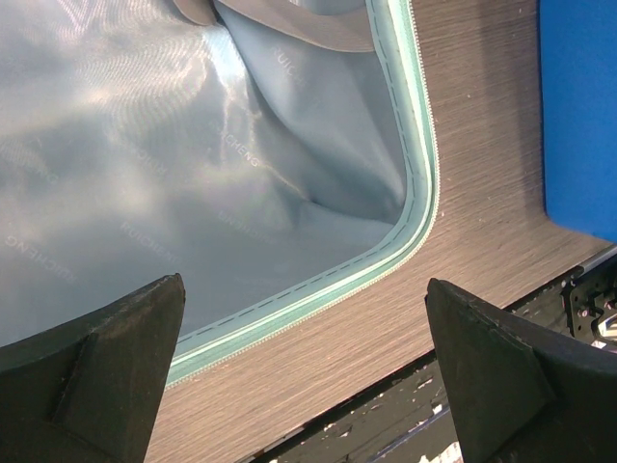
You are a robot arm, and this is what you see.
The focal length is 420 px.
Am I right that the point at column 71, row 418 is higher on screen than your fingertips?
No.

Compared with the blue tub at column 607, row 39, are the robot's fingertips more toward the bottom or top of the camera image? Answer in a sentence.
The robot's fingertips are nearer the bottom of the camera image than the blue tub at column 607, row 39.

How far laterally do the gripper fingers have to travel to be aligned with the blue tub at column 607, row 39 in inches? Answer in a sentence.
Taken left-right from the claw, the blue tub is located 9.9 inches right.

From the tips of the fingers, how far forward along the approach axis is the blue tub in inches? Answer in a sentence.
For the fingertips to be even with the blue tub, the arm must advance 10.4 inches.

